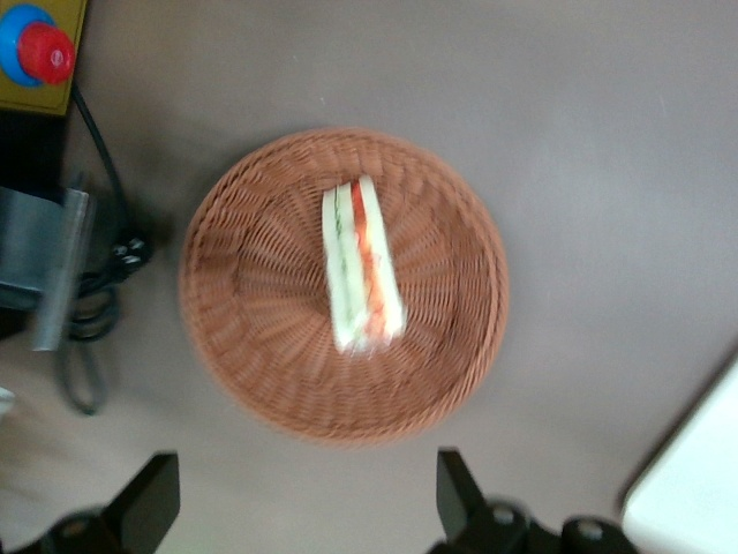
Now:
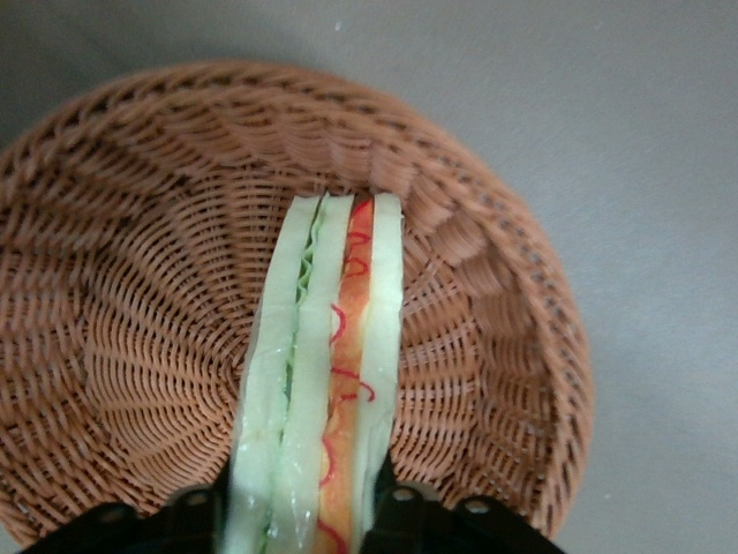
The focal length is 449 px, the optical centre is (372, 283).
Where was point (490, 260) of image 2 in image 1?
[429, 188]
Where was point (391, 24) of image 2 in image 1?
[347, 91]
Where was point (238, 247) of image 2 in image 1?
[305, 224]
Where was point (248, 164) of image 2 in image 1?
[301, 179]
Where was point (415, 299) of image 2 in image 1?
[402, 221]
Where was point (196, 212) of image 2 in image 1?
[280, 213]
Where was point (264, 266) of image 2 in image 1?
[321, 229]
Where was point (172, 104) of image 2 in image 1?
[264, 163]
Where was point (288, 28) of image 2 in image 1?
[299, 108]
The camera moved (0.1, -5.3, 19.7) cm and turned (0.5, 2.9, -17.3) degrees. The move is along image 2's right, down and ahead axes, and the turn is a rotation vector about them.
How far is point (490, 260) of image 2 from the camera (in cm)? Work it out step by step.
Match in image 1: (429, 188)
Lens distortion: small
Corrected for the turn = (429, 188) rotated by (-0.5, -2.9, 17.3) degrees = (431, 210)
Parallax in x = 431 - 490 = -59 px
Pixels from centre = 431 - 372 = 59 px
Depth = (focal length × move right - pixels from centre × move ahead) / parallax = (449 × 0.1 - 59 × 19.7) / (-59) = (44.9 - 1162.3) / (-59) = -1117.4 / (-59) = 18.9 cm
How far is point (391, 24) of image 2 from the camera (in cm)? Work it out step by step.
Match in image 1: (347, 91)
Lens distortion: small
Corrected for the turn = (347, 91) rotated by (-0.5, -2.9, 17.3) degrees = (382, 93)
Parallax in y = 93 - 24 = 69 px
Pixels from centre = 93 - 283 = -190 px
Depth = (focal length × move down - pixels from centre × move ahead) / parallax = (449 × (-5.3) - (-190) × 19.7) / 69 = (-2379.7 - (-3743)) / 69 = 1363.3 / 69 = 19.8 cm
